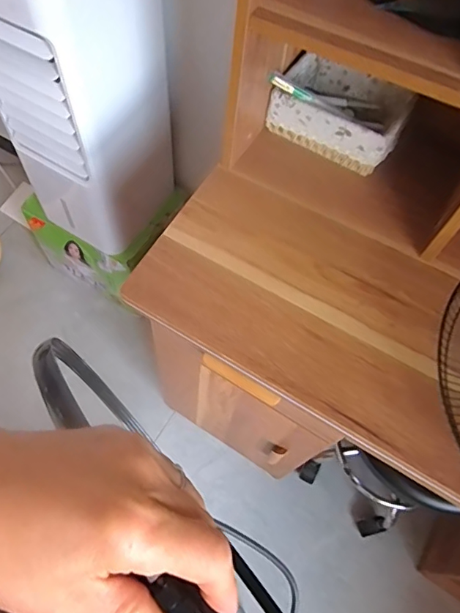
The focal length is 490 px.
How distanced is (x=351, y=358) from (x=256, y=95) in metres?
0.388

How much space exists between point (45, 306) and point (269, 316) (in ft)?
3.112

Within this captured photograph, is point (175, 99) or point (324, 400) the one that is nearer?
point (324, 400)

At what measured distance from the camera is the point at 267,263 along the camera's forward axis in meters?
0.699

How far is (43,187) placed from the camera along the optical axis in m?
1.326

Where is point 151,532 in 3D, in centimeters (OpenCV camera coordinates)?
(-2.7, 7.6, 16.5)

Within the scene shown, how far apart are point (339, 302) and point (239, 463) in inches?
28.53

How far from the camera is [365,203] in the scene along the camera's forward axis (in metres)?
0.746

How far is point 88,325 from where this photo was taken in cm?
138.8

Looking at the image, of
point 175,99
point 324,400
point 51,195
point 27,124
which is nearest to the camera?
point 324,400

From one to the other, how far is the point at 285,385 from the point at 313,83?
495mm

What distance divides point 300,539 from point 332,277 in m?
0.789

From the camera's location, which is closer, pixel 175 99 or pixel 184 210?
pixel 184 210

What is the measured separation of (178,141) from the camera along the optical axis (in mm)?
1212

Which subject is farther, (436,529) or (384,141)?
(436,529)

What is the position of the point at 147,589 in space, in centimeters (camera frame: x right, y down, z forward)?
(-3.2, 10.9, 18.8)

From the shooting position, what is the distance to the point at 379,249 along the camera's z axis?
0.707 metres

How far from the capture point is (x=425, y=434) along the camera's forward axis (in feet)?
1.954

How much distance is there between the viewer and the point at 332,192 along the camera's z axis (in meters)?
0.752

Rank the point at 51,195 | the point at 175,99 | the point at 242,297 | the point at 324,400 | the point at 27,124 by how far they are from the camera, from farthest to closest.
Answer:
the point at 51,195
the point at 175,99
the point at 27,124
the point at 242,297
the point at 324,400

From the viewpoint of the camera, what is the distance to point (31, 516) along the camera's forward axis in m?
0.161

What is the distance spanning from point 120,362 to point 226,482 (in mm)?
423

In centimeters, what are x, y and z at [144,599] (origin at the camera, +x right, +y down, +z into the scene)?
(-3.3, 11.1, 18.6)
